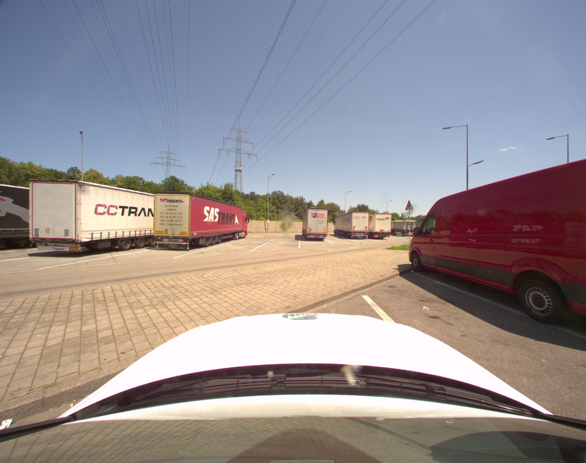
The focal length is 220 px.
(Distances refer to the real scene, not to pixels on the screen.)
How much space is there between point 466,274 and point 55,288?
10.5 meters

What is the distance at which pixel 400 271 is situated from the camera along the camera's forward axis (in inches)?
300

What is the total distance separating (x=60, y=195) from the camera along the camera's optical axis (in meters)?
11.4

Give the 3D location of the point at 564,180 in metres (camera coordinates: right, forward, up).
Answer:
(4.04, 3.31, 0.74)

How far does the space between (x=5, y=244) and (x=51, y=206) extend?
6771 mm

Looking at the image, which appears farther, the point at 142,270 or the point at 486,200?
the point at 142,270

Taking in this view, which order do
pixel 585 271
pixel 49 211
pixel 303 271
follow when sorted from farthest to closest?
1. pixel 49 211
2. pixel 303 271
3. pixel 585 271

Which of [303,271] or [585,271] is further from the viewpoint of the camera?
[303,271]

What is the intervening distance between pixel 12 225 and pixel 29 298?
610 inches

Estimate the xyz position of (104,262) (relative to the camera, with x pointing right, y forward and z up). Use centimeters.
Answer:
(-926, 1054, -154)

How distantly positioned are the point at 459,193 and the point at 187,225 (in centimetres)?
1464

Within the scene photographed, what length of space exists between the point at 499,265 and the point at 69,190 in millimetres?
17559

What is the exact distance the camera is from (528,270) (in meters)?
4.00

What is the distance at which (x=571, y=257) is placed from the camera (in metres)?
3.14

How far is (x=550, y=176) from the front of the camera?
3526 millimetres

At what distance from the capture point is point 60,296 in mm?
4533

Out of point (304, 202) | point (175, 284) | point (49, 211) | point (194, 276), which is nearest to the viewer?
point (175, 284)

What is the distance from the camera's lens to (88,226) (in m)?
12.0

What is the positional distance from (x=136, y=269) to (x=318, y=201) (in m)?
64.5

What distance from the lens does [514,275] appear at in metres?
4.08

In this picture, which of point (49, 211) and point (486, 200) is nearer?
point (486, 200)

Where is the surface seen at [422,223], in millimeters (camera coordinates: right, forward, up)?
(4401, 7707, 220)

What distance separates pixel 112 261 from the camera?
1100 centimetres
